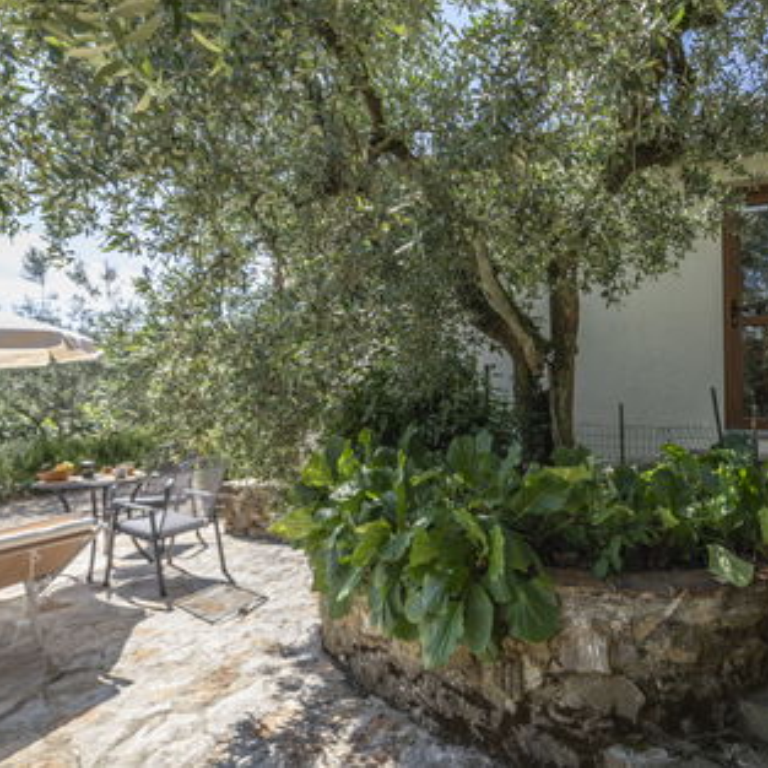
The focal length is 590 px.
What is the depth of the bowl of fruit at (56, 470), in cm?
563.1
